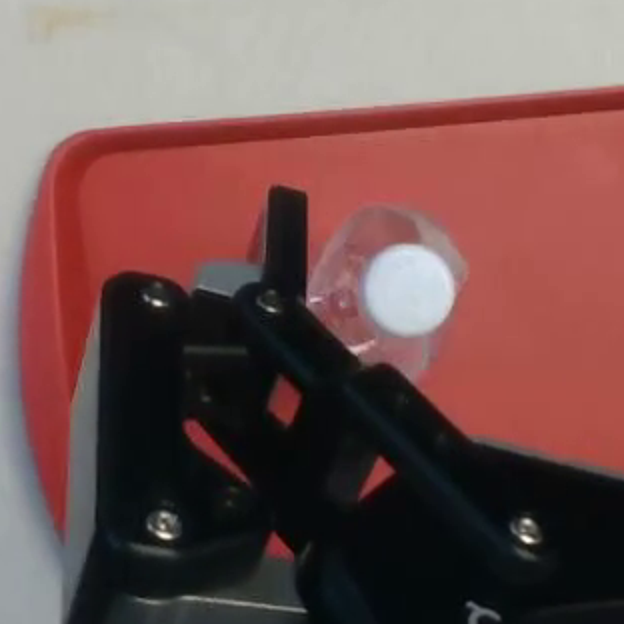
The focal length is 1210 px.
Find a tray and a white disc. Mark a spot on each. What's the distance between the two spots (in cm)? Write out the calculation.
Tray: pixel (605, 215), depth ≈ 64.2 cm
White disc: pixel (411, 291), depth ≈ 41.6 cm
Gap in the image plane ≈ 13.4 cm
Depth gap = 64.2 - 41.6 = 22.6 cm
Distance = sqrt(gap in the image plane^2 + depth gap^2) = sqrt(13.4^2 + 22.6^2) = 26.3 cm
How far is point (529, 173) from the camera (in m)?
0.64
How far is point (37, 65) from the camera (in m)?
0.61
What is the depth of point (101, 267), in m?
0.62
